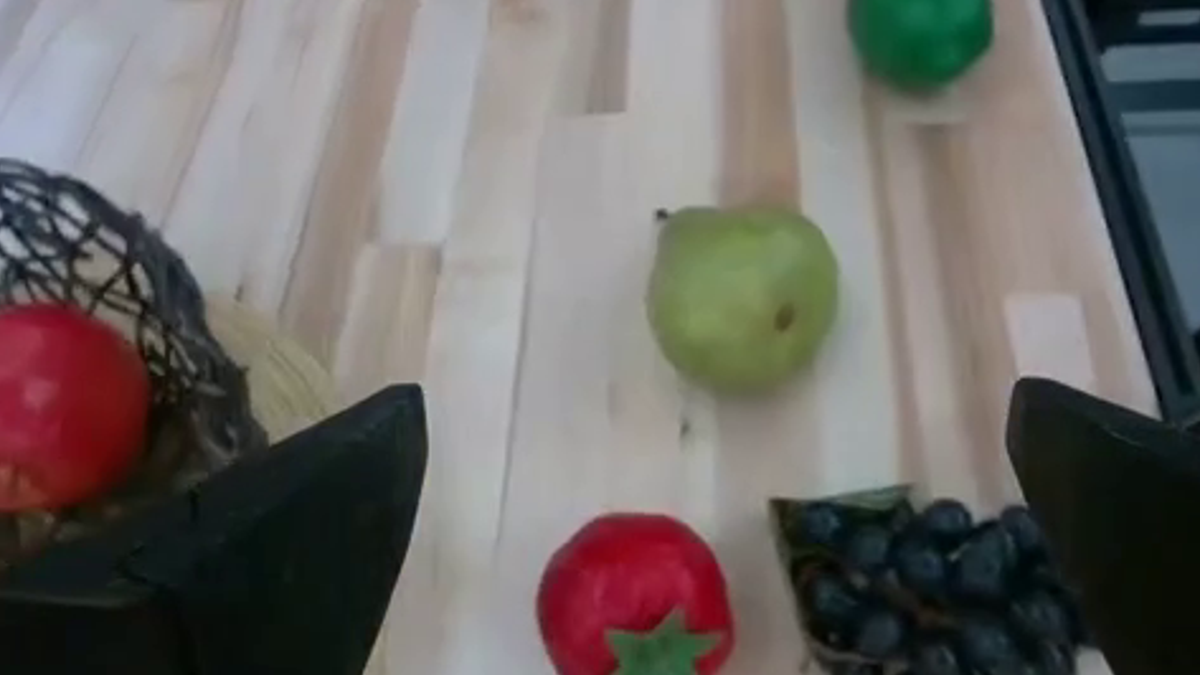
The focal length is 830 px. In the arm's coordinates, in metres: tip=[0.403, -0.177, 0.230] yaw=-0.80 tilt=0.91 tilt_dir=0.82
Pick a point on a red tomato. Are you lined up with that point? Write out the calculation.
Red tomato: at (635, 612)
Spot straight below the gripper: (710, 637)
Gap right in the image ~ -0.023 m
Gap up in the image ~ 0.006 m
Image right, in the arm's axes = (cos(yaw), sin(yaw)) = (cos(-0.80), sin(-0.80)) = (0.697, -0.717)
Image up, in the arm's axes = (-sin(yaw), cos(yaw)) = (0.717, 0.697)
Move = gap right * image right + gap up * image up = -0.023 * (0.697, -0.717) + 0.006 * (0.717, 0.697) = (-0.012, 0.021) m
Target = tip + move = (0.403, -0.177) + (-0.012, 0.021) = (0.391, -0.156) m
Length of the move = sqrt((-0.012)**2 + 0.021**2) = 0.024 m
Lined up (within 0.02 m)? 0.024 >= 0.02, so no
